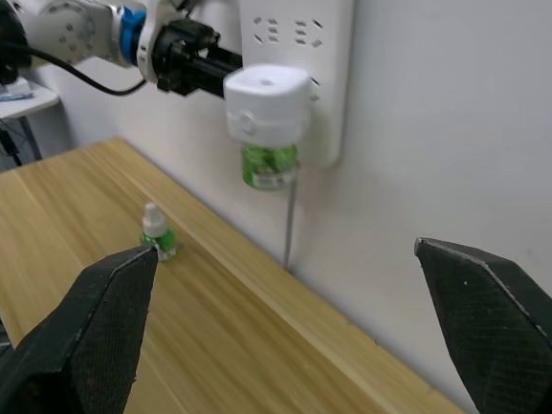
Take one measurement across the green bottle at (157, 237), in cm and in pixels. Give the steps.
Real size: about 6.6 cm
Edges: (144, 215), (169, 258)
Size in the image = sqrt((169 - 144)^2 + (258 - 215)^2) = 50 px
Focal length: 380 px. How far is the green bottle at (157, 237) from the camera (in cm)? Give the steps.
Distance from the camera = focal length * real size / size in the image = 380 * 6.6 / 50 = 50.2 cm
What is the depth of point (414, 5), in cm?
24.4
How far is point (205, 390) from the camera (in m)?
0.352
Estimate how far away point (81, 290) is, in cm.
7.2
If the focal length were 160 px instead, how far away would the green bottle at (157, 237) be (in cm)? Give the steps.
Distance from the camera = focal length * real size / size in the image = 160 * 6.6 / 50 = 21.1 cm
